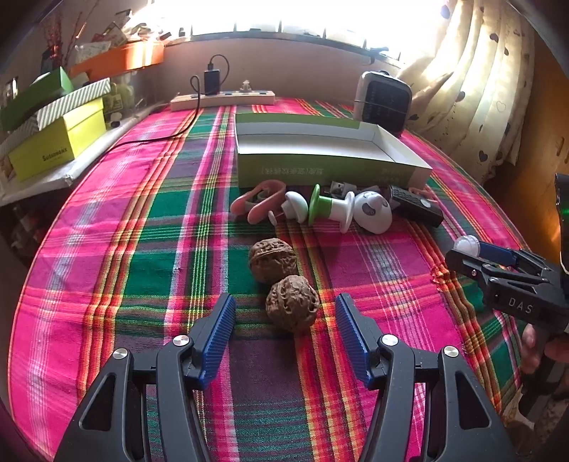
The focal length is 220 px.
Q: Which one is closer up, the spot at pixel (341, 128) or the spot at pixel (154, 119)?
A: Closer: the spot at pixel (341, 128)
Q: From the spot at pixel (218, 75), how far is the spot at pixel (326, 97)? [centimeters]
A: I get 37 cm.
Q: Give the range difference of the spot at pixel (399, 145) relative to the spot at pixel (212, 300). [centimeters]
A: Roughly 15 cm.
Q: Can you see whether the spot at pixel (218, 75) or the spot at pixel (276, 232) is farther from the camera?
A: My answer is the spot at pixel (218, 75).
Q: I need to know: is the spot at pixel (326, 97) over 100 cm from the camera? True or false?
A: false
